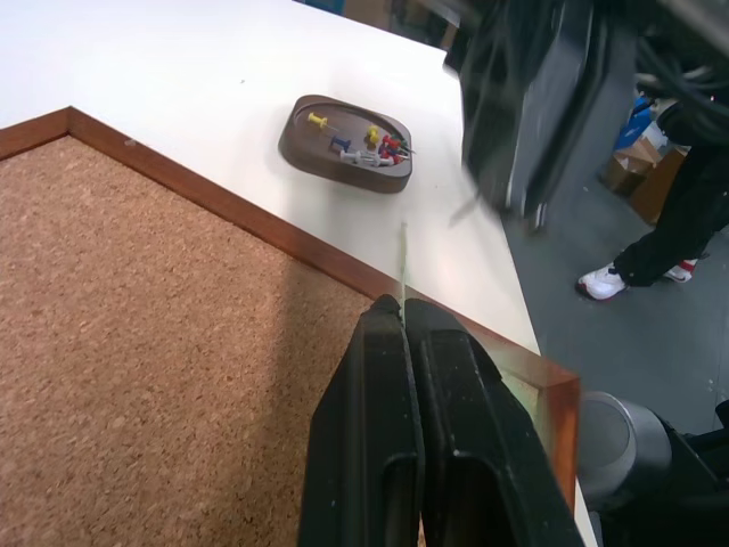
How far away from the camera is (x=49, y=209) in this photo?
7.37 inches

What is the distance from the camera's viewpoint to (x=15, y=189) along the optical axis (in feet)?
0.620

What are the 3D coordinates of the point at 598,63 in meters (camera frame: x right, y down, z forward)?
(0.044, -0.040, 0.083)

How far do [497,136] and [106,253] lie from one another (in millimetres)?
163

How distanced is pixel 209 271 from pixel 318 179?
0.121m

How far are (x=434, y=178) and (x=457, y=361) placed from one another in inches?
11.05

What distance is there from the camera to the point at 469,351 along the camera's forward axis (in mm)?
74

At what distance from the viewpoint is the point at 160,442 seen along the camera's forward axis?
137 millimetres

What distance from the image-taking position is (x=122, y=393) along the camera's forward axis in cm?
14.3

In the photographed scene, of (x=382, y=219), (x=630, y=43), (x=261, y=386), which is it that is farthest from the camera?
(x=382, y=219)

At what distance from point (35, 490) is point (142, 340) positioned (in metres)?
0.054

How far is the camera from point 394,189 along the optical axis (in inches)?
11.89

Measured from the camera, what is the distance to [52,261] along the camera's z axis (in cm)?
17.0

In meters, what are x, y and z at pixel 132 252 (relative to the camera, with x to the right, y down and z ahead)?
(-0.096, -0.009, 0.185)

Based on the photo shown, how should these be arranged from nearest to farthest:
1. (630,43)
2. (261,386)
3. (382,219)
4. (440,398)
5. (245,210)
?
1. (440,398)
2. (630,43)
3. (261,386)
4. (245,210)
5. (382,219)

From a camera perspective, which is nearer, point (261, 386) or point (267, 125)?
point (261, 386)

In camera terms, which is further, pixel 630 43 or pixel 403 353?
pixel 630 43

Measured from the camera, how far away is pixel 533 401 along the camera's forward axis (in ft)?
0.638

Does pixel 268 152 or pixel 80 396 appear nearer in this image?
pixel 80 396

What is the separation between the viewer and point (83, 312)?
159mm

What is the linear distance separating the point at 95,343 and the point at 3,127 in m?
0.159

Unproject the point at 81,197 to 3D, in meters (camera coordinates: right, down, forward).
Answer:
(-0.126, -0.035, 0.198)

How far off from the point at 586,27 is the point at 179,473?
0.497ft
